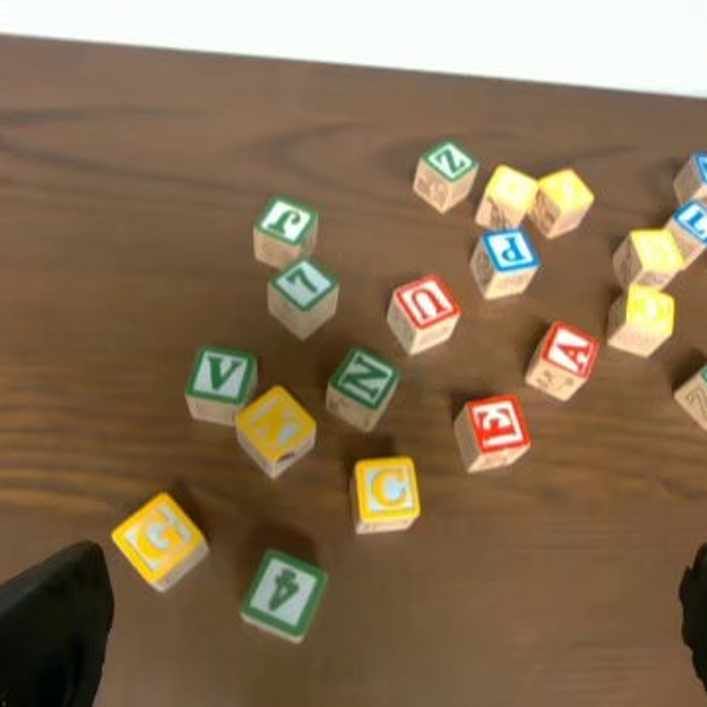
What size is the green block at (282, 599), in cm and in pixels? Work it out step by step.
True span ≈ 3.2 cm
Endpoints: (269, 631), (299, 561)
Span in pixels = √((299 - 269)² + (631 - 561)²) = 76 px
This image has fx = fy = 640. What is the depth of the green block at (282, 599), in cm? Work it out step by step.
Depth = focal length × true span / span in pixels = 640 × 3.2 / 76 = 26.9 cm
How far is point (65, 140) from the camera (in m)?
0.425
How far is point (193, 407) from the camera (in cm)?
33.4
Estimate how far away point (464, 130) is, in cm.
48.6
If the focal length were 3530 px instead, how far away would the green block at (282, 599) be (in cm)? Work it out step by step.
Depth = focal length × true span / span in pixels = 3530 × 3.2 / 76 = 148.6 cm
